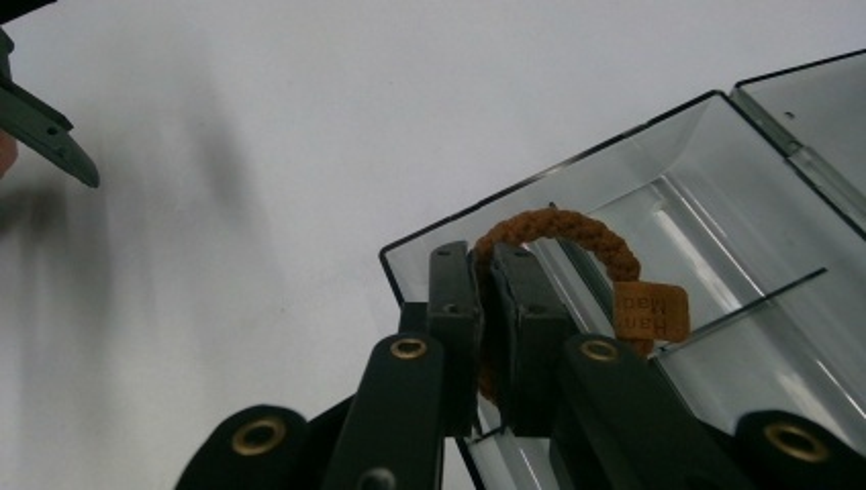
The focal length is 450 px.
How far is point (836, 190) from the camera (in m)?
0.127
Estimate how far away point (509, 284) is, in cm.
7.8
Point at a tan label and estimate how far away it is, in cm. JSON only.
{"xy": [652, 311], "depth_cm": 8.5}
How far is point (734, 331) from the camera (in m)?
0.153
